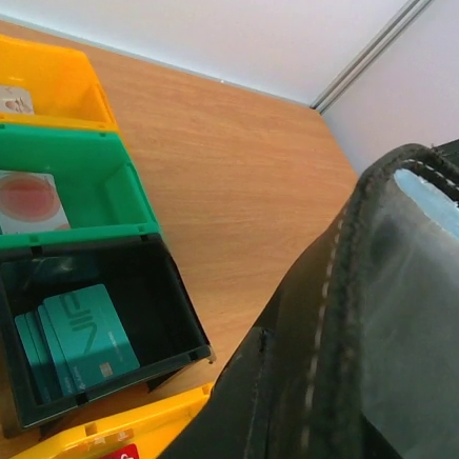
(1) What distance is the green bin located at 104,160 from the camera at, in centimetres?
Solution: 43.3 centimetres.
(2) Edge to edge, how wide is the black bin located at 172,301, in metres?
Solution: 0.116 metres.
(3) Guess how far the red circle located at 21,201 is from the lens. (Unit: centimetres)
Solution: 35.9 centimetres.
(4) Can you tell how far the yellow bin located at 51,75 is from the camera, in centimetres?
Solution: 45.8 centimetres.
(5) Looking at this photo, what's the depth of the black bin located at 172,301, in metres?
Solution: 0.402 metres.
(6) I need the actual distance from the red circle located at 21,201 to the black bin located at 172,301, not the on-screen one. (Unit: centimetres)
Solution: 16.2 centimetres.
